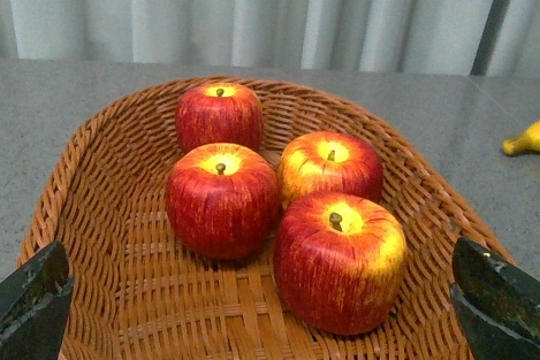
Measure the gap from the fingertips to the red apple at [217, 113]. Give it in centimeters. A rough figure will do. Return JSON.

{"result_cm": 24}

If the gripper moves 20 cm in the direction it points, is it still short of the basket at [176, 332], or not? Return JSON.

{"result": false}

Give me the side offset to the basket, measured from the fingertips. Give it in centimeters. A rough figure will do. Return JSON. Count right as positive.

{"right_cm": -3}

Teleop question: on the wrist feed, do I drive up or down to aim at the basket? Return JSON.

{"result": "down"}

